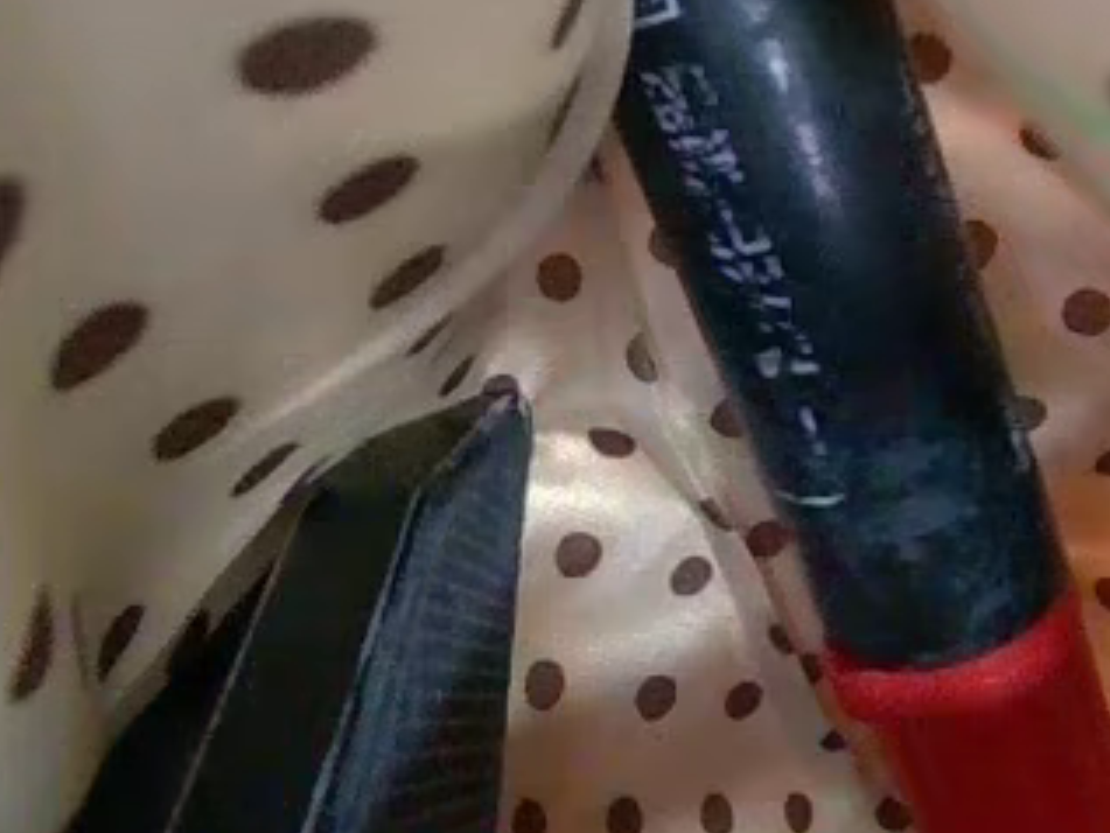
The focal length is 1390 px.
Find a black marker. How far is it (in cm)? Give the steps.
Pixel: (803, 302)
Edge pixels: (709, 339), (969, 257)
Span in the image = sqrt((969 - 709)^2 + (339 - 257)^2) = 273 px
Actual span ≈ 2.0 cm
Distance from the camera = focal length * actual span / span in the image = 1390 * 2.0 / 273 = 10.2 cm
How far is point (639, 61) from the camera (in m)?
0.087
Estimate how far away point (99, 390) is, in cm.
6.4
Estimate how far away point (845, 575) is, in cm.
10.3
